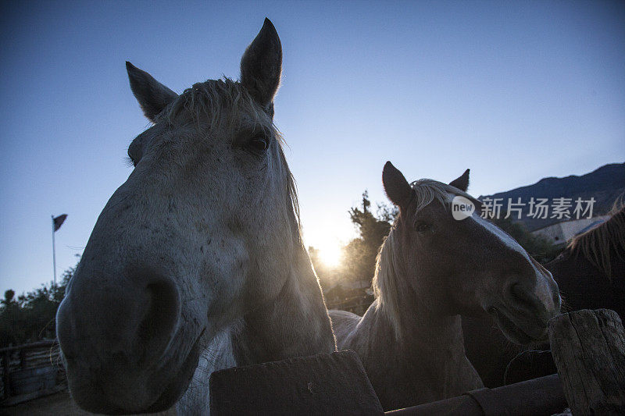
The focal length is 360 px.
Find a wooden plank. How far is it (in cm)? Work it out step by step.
Location: (295, 388)
Opposite edges: (211, 391), (370, 385)
Apparent size = sqrt((370 - 211)**2 + (391 - 385)**2) = 159 px
Actual size ~ 23.1 cm
Distance = focal length * actual size / apparent size = 360 * 23.1 / 159 = 52.3 cm
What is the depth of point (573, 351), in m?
0.54
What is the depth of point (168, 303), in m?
0.55
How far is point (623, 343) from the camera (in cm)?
53.7
